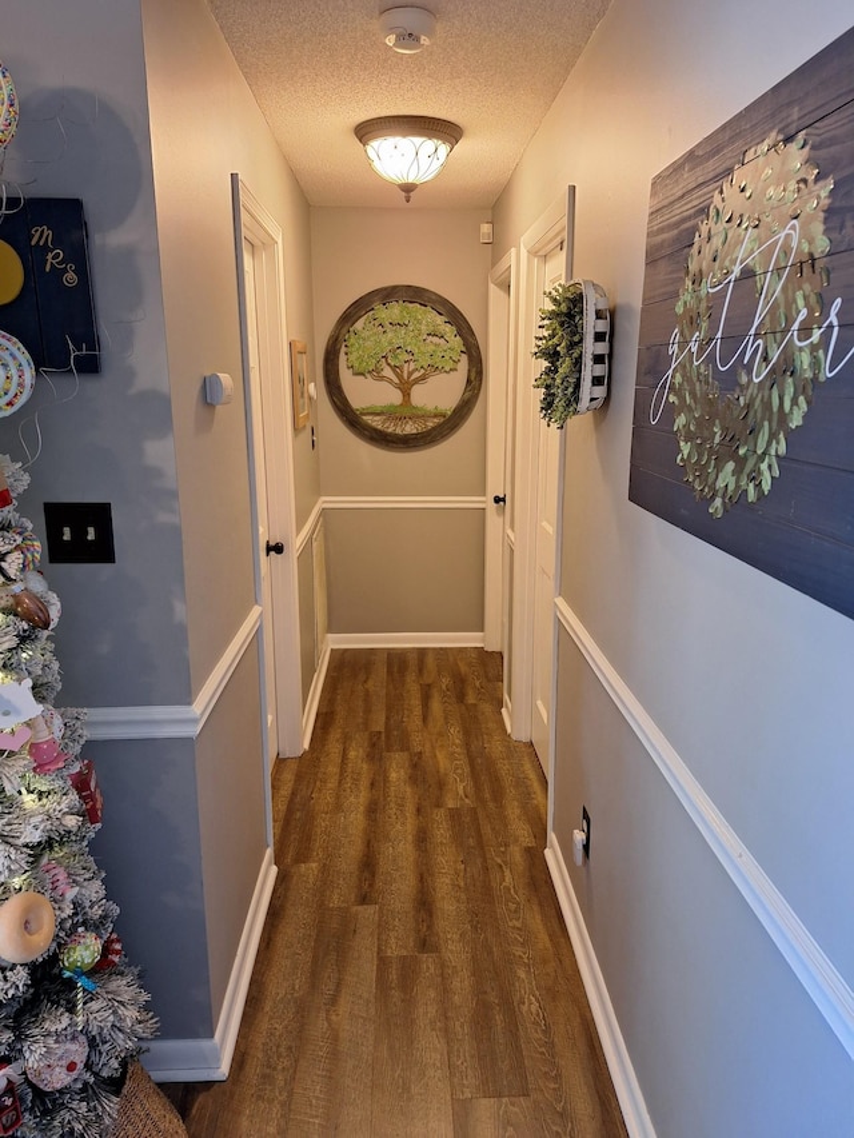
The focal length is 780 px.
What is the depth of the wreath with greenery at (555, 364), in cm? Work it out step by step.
Opposite edges: (559, 284), (556, 429)
Actual span ≈ 34.0 cm
Span in pixels = √((559 - 556)² + (429 - 284)²) = 145 px
Depth = focal length × actual span / span in pixels = 780 × 34.0 / 145 = 182.9 cm
